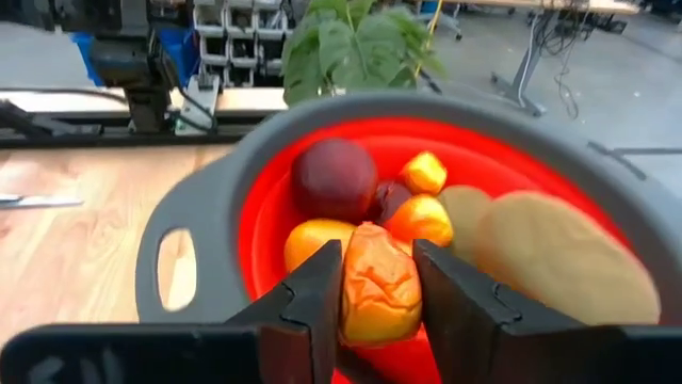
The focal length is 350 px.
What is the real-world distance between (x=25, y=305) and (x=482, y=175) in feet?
1.33

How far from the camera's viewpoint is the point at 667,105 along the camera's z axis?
296.1 cm

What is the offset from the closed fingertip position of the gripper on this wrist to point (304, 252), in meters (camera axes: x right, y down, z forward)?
(-0.027, 0.007, 0.035)

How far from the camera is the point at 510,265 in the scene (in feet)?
0.43

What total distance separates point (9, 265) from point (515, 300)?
0.46 metres

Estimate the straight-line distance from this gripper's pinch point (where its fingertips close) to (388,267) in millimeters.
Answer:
17

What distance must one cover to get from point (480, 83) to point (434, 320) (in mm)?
3301

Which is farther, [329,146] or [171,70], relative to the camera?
[171,70]

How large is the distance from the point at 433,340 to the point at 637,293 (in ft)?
0.25

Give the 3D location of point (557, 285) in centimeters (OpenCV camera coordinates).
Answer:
(7.4, 3.2, 11.7)

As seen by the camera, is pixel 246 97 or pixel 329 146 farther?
pixel 246 97

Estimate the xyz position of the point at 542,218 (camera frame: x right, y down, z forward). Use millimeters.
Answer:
(77, 10, 131)

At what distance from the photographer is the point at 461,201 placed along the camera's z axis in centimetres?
18.4

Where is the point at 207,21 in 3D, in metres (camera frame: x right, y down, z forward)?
(-0.728, -0.915, 1.822)

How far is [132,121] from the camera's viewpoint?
19.52 inches

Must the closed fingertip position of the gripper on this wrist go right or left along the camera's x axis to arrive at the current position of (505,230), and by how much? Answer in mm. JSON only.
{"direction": "right", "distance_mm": 54}

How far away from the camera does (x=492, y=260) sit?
0.14 m

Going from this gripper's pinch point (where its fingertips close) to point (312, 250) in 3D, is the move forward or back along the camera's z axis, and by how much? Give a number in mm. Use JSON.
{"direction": "forward", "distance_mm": 35}

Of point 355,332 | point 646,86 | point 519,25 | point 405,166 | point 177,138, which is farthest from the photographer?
point 519,25

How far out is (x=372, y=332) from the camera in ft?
0.28

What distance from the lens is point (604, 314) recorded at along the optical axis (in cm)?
10.9

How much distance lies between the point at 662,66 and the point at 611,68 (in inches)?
30.51

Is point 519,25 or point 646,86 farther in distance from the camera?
point 519,25

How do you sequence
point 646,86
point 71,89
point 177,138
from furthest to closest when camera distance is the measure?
1. point 646,86
2. point 71,89
3. point 177,138

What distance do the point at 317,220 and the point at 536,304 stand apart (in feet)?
0.36

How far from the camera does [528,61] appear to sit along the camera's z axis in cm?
257.9

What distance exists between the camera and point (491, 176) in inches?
8.13
